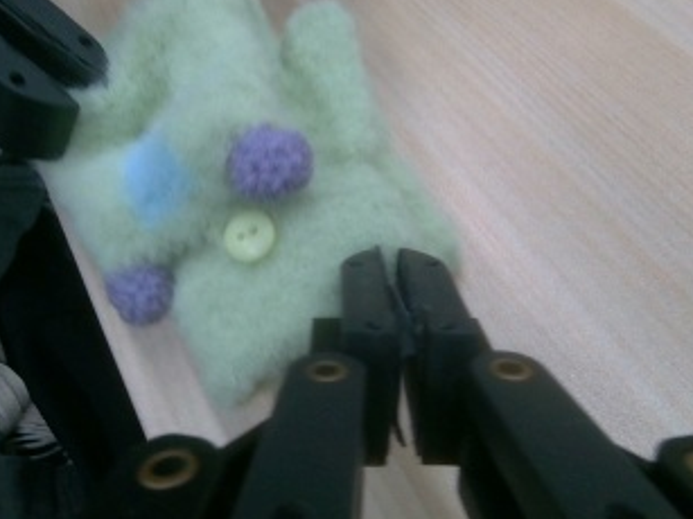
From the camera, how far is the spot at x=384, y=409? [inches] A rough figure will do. About 3 in.
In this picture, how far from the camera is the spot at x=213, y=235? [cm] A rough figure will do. About 13 cm.
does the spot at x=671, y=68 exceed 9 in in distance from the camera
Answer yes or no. No.
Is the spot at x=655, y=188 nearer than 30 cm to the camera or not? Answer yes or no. Yes.
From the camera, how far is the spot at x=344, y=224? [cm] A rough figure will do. About 10 cm.
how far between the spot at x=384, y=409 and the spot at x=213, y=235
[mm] About 71 mm.
